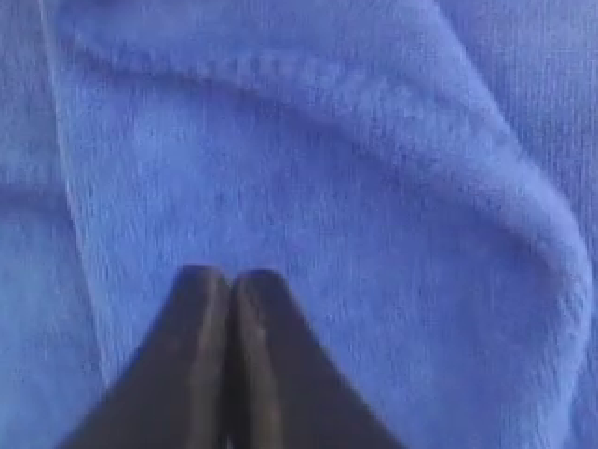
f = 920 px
Operator: Looking at this photo, would you say point (112,176) is nearer to the camera than point (222,423)?
Robot: nope
Operator: the camera and point (297,395) less than 2 in apart?
Robot: nope
Operator: Can you see whether point (213,282) or point (202,120) is farther from the camera? Tell me briefly.
Robot: Comparing how far point (213,282) and point (202,120) are from the camera, the farther is point (202,120).
Operator: Looking at this photo, would you say point (142,58) is nearer to the camera than point (304,388)?
Robot: nope
Operator: how far apart point (202,120) and point (222,423)
(in inches) Tell me briefly.
Robot: In the real scene, point (202,120) and point (222,423) are separated by 4.3 in, point to point.
Operator: If you measured straight from point (213,282) to point (112,176) with a ruler, what would you get in inches? Tell me briefly.
Robot: Measured point to point, point (213,282) and point (112,176) are 3.4 in apart.
Operator: Measure how far point (304,388) and point (142,58) are from each other. (in inches) Tell me briefly.
Robot: The vector from point (304,388) to point (142,58) has a length of 4.7 in.
